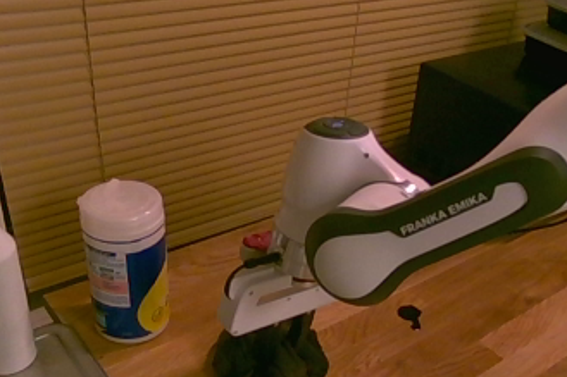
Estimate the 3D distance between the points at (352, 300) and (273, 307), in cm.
17.1
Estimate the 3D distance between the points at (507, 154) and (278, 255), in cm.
30.5
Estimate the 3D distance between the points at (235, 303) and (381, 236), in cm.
22.8
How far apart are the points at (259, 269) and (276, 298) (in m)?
0.05
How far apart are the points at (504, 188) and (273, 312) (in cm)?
34.3
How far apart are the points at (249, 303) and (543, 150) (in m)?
0.37
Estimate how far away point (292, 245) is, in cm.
76.9
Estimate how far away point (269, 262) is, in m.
0.78
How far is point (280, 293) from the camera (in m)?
0.81
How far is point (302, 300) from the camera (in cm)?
83.8
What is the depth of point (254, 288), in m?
0.77
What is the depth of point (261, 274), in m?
0.78
